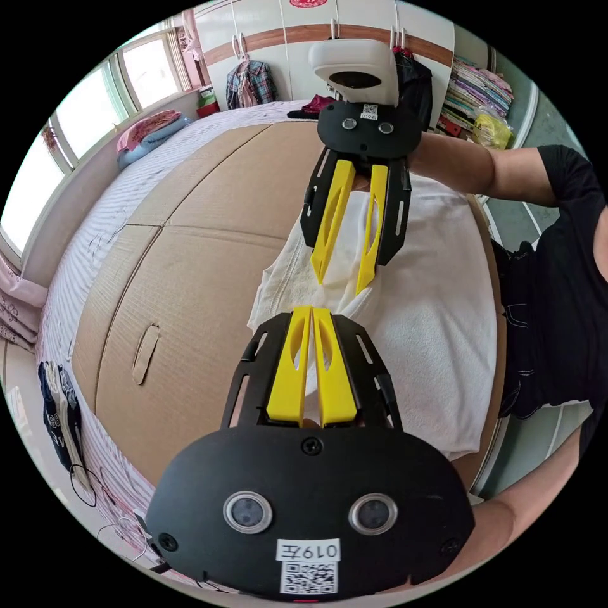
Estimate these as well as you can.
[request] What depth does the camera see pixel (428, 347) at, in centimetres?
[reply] about 24.8 centimetres
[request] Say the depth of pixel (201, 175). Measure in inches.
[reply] about 19.6 inches
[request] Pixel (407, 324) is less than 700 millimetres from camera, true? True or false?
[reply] true
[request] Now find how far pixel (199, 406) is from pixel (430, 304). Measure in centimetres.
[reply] about 44.3 centimetres
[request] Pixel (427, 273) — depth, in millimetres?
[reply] about 294 millimetres
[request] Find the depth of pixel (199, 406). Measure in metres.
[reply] about 0.249 metres
